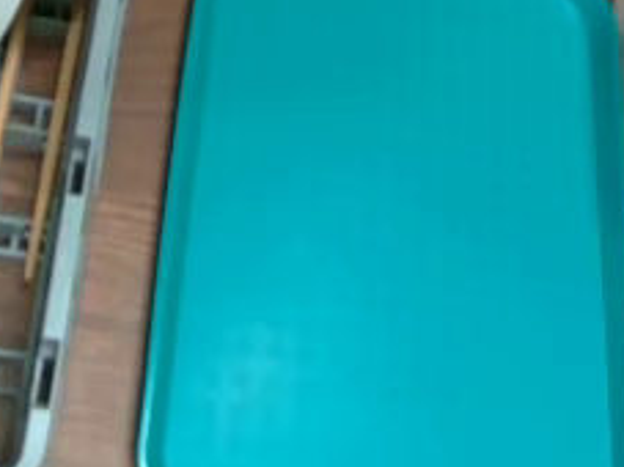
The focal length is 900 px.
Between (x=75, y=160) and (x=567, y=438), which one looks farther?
(x=567, y=438)

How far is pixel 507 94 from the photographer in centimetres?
61.1

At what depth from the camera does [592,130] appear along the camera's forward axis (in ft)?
2.044

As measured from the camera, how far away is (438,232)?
56.3cm

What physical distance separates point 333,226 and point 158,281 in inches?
4.57

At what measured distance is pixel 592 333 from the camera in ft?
1.881

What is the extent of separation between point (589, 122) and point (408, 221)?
0.538ft

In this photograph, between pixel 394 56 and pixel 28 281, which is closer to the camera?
pixel 28 281

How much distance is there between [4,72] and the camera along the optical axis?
0.489m

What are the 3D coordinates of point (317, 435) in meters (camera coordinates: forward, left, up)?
(0.502, -0.003, -0.112)

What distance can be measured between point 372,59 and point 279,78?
68mm

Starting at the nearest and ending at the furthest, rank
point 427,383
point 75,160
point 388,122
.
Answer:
point 75,160, point 427,383, point 388,122

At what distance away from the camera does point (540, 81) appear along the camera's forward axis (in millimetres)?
623

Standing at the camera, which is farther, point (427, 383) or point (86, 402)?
point (427, 383)

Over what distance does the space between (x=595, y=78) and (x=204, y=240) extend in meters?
0.310

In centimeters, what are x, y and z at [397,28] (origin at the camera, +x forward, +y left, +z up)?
(60.2, -5.8, 13.9)

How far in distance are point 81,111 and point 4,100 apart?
0.095 meters

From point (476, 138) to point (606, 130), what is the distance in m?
0.099

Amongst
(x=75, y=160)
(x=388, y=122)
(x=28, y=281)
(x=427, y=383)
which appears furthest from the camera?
(x=388, y=122)

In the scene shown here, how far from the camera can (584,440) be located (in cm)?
54.8

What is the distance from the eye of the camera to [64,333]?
0.380m

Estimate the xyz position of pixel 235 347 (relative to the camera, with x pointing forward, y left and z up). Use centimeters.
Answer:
(50.3, 4.3, -6.4)

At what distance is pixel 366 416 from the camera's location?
0.514m
